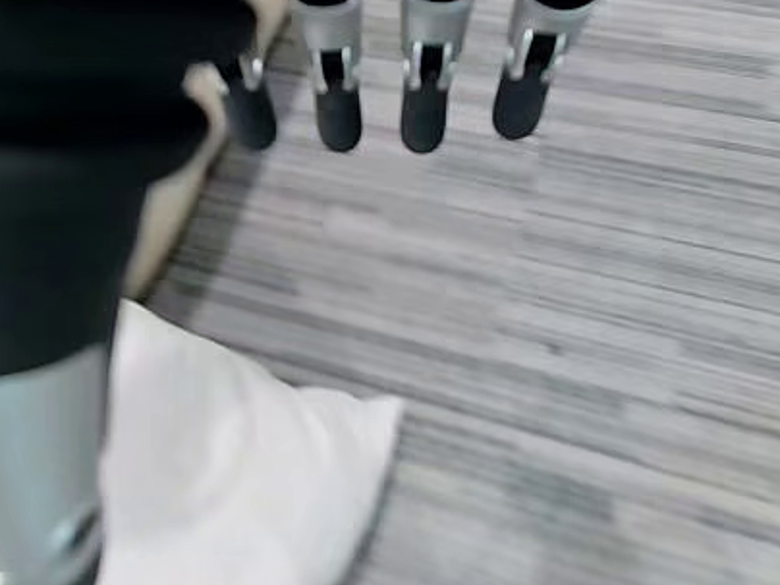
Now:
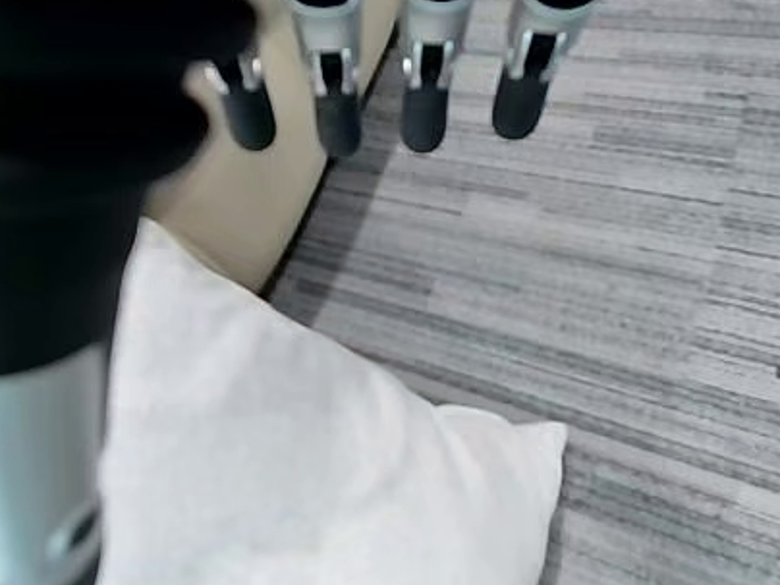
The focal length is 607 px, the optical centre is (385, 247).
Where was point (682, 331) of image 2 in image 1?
[488, 320]
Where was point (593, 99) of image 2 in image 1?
hidden
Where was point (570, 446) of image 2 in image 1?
[402, 413]
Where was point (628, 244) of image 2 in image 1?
[453, 252]
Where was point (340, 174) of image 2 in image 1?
[217, 186]
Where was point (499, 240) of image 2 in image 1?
[353, 247]
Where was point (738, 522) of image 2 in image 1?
[518, 460]
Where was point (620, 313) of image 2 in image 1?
[445, 308]
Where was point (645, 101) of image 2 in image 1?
[471, 133]
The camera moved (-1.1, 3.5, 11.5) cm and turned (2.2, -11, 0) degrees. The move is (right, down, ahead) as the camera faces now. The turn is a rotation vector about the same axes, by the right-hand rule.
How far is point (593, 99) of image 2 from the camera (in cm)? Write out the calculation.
Match in image 1: hidden, so can't triangulate
Estimated depth: about 65.1 cm
